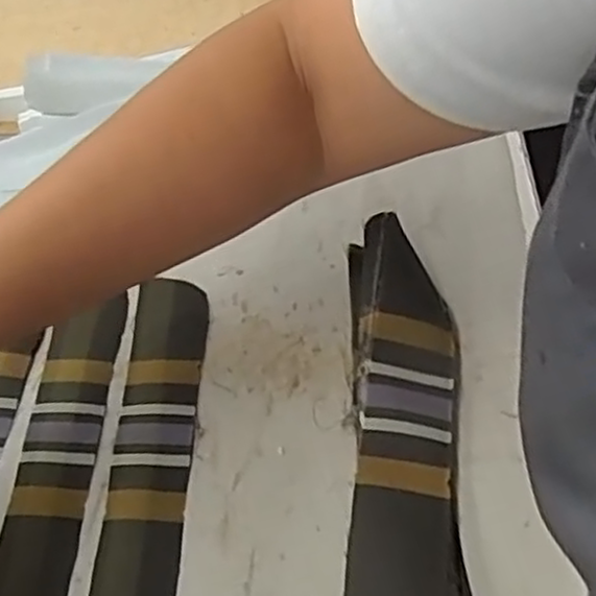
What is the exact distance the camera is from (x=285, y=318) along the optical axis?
1.270ft

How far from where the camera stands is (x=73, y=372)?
0.36 m

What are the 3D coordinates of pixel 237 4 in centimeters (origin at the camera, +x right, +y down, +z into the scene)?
(-5.2, -23.8, 61.6)

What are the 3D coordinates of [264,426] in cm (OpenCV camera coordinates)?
(-1.7, 5.8, 34.7)

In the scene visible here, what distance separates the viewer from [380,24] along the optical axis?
280mm

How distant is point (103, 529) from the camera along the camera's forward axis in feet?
1.02

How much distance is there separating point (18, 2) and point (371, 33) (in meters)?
0.50

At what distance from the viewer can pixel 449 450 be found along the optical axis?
0.33m

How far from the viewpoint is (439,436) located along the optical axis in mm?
332

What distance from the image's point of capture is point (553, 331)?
0.704ft

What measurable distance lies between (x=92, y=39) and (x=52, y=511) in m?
0.42

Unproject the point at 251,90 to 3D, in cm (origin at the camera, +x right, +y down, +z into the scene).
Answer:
(-2.1, -8.5, 31.0)

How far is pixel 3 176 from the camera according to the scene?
44.6 cm

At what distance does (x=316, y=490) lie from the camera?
326mm
